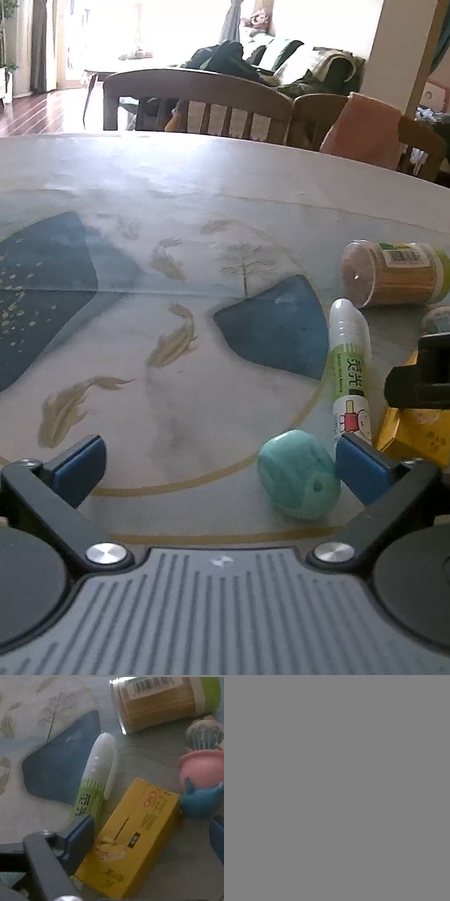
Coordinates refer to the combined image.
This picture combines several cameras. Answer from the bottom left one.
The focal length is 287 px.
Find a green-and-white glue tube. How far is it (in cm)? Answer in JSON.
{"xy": [96, 782], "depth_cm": 18.7}
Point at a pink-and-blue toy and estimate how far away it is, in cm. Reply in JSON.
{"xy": [206, 778], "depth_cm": 16.6}
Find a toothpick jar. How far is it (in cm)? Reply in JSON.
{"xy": [163, 692], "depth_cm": 19.6}
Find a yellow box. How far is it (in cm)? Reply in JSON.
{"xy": [132, 838], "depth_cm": 14.8}
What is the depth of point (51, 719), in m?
0.251
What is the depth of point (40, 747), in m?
0.233
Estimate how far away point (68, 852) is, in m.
0.097
